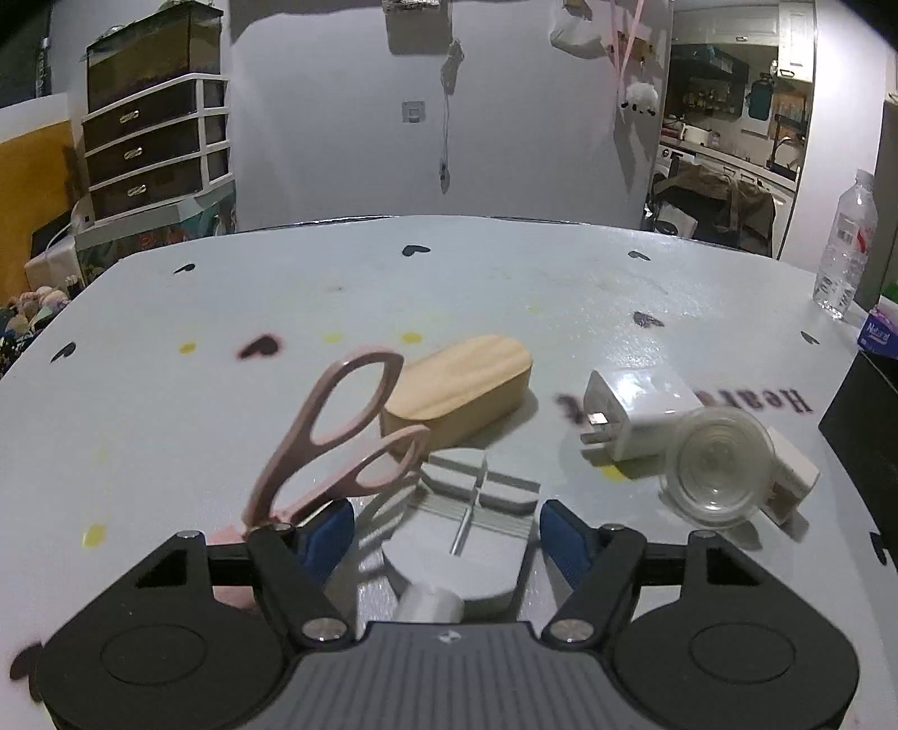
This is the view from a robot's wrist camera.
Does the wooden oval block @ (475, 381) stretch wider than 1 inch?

Yes.

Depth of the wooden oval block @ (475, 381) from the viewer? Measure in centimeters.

It's about 20 centimeters away.

